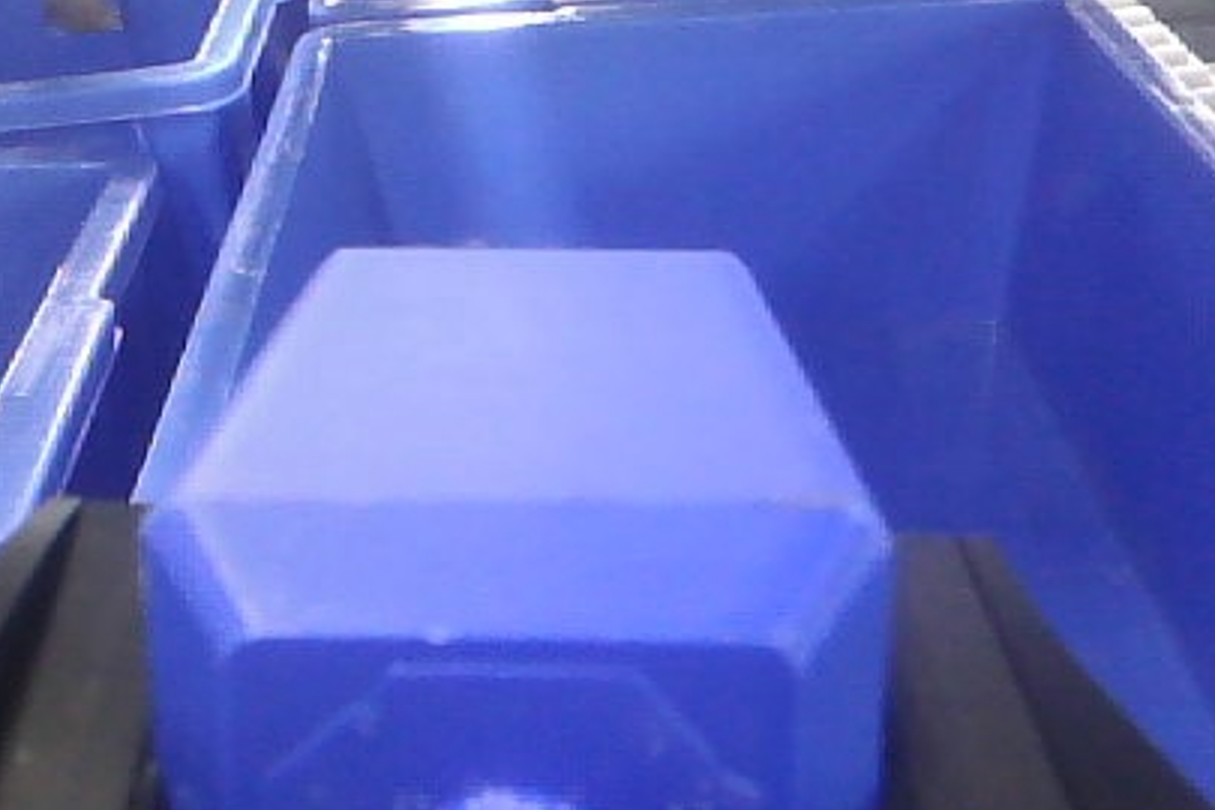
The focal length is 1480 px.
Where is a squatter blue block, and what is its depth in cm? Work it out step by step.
Position in the image: (523, 556)
Endpoints: (156, 665), (882, 672)
Apparent span = √((882 − 156)² + (672 − 665)²) = 726 px
Real span ≈ 3.9 cm
Distance = focal length × real span ÷ apparent span = 1480 × 3.9 ÷ 726 = 8.0 cm
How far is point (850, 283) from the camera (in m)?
0.712
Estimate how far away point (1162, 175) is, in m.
0.544
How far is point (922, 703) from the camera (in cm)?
9.0
